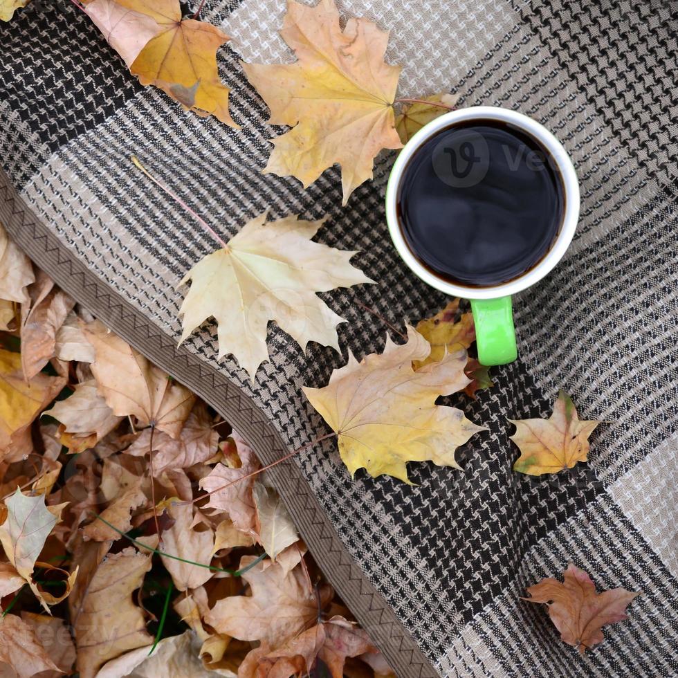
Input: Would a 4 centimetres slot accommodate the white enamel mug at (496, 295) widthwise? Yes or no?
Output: no
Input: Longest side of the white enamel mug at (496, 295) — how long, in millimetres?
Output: 119 millimetres
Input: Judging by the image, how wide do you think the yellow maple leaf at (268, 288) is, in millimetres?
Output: 91 millimetres
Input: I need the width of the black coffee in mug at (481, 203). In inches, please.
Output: 3.1 inches
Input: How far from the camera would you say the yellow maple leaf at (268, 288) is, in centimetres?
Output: 48.7 centimetres
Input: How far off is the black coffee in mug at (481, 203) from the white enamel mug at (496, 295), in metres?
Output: 0.051 metres
